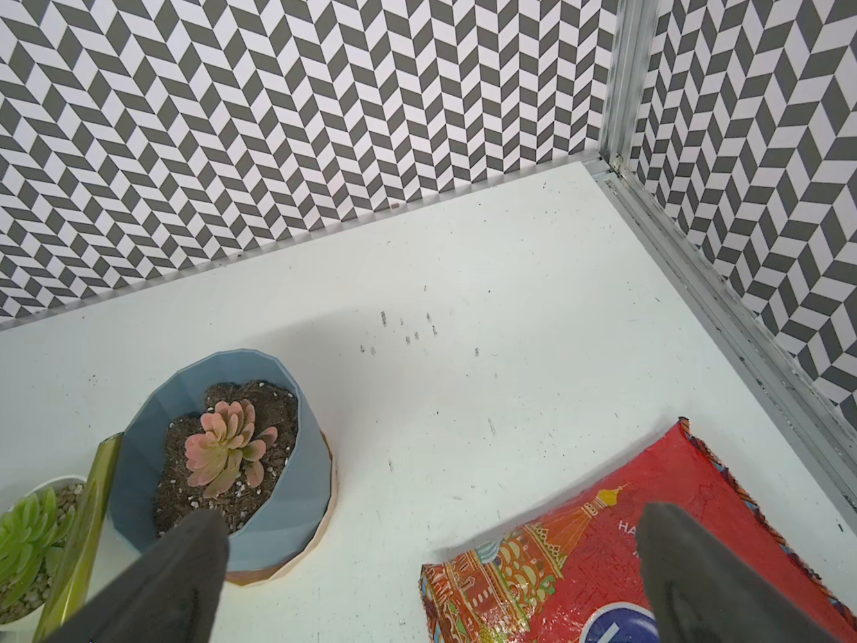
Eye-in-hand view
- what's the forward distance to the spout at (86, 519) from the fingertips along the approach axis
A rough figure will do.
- 0.11 metres
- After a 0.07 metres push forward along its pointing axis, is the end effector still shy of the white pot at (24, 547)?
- yes
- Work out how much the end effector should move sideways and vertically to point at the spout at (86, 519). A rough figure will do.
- left 0.20 metres; down 0.16 metres
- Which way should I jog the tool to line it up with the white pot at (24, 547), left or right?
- left
